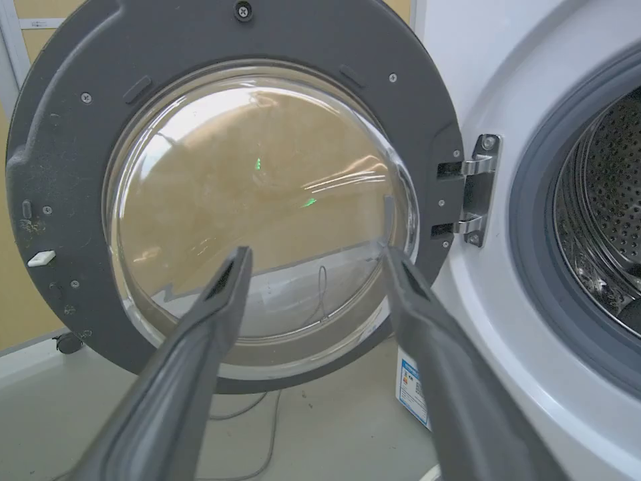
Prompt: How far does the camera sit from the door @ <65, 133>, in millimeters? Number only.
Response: 258

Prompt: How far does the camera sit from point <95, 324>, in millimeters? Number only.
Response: 330

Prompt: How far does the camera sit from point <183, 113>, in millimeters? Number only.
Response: 272

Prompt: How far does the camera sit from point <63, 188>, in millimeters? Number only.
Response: 274

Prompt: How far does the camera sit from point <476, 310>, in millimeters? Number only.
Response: 456

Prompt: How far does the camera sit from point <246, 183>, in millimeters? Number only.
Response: 293

